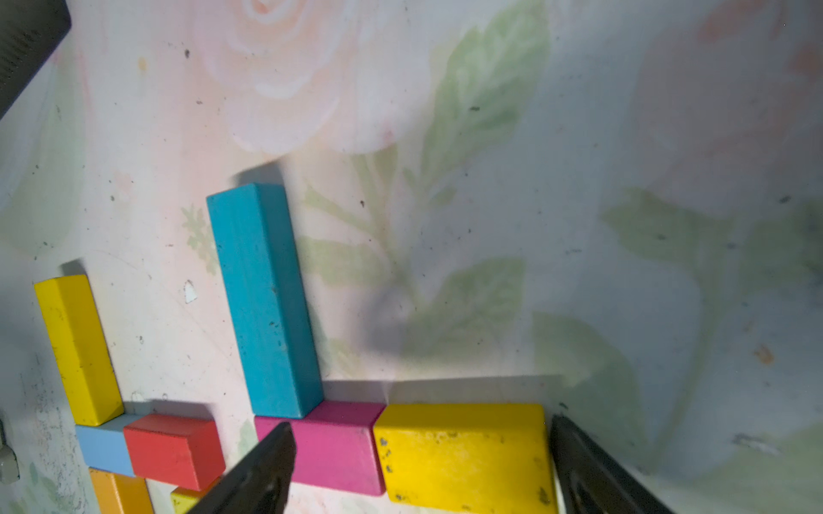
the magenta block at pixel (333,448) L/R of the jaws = left
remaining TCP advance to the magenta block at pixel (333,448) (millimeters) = 9
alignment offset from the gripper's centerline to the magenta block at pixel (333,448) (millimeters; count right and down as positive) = -32, 25
